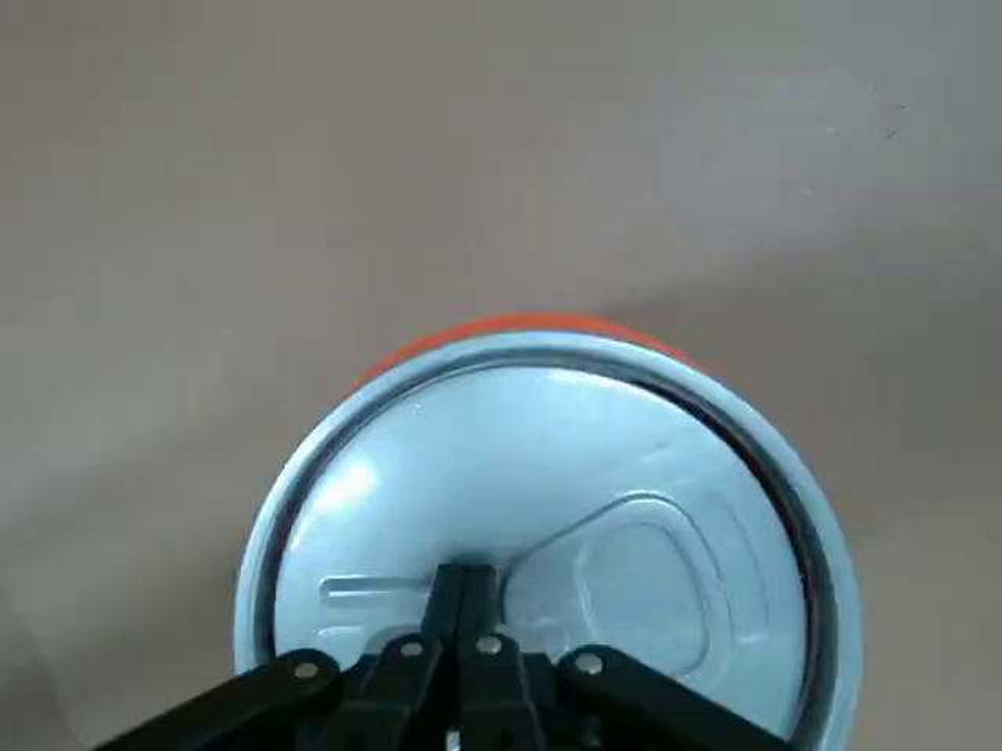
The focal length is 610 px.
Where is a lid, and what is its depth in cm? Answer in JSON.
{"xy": [631, 532], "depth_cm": 15.0}
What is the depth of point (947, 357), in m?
0.354
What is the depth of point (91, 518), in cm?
38.2
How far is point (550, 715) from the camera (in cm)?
9.9
